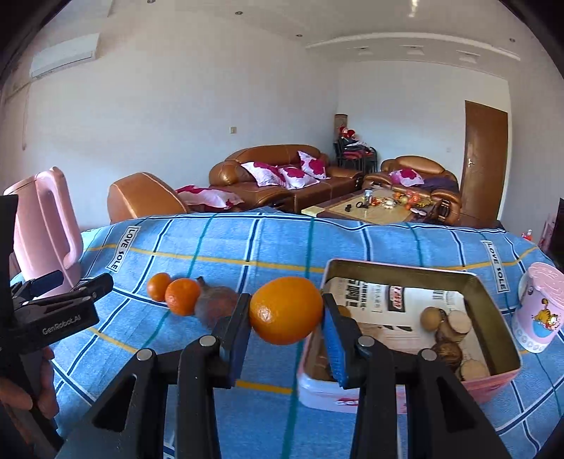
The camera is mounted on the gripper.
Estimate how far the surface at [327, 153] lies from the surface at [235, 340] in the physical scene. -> About 4.18 m, straight-line.
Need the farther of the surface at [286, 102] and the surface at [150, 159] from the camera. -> It would be the surface at [286, 102].
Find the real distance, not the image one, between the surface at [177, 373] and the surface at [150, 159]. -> About 2.33 m, straight-line.
